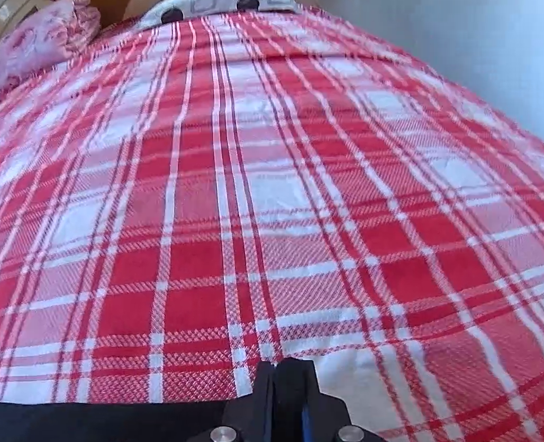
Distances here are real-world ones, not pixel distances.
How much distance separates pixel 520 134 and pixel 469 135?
12.9 centimetres

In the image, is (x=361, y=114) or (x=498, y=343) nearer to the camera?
(x=498, y=343)

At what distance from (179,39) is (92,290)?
75.4 cm

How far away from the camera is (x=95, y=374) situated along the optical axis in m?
0.14

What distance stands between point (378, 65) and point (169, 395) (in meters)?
0.59

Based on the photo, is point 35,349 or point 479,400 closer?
point 479,400

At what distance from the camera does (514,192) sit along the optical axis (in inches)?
9.62

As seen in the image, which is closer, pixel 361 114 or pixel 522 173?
pixel 522 173

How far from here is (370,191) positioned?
0.819ft

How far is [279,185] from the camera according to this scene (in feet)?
0.86

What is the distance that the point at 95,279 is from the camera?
0.20 m

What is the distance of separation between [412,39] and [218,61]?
5.077 feet

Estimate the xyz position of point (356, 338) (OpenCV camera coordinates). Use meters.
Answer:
(0.042, 0.058, 0.151)

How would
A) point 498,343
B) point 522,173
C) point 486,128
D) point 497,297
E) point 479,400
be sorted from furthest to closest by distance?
point 486,128, point 522,173, point 497,297, point 498,343, point 479,400

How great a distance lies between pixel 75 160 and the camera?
0.32 meters

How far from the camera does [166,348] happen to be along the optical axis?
0.502 ft

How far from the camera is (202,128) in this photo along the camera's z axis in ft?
1.12

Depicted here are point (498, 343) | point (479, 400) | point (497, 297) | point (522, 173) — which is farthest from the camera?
point (522, 173)

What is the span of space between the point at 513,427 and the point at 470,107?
1.517 feet

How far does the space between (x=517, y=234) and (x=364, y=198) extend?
12.8 centimetres

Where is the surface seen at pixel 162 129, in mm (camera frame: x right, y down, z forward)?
(-123, -107, 348)

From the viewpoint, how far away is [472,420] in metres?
0.11

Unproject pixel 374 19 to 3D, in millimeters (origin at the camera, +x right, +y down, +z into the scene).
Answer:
(516, -1099, 1434)
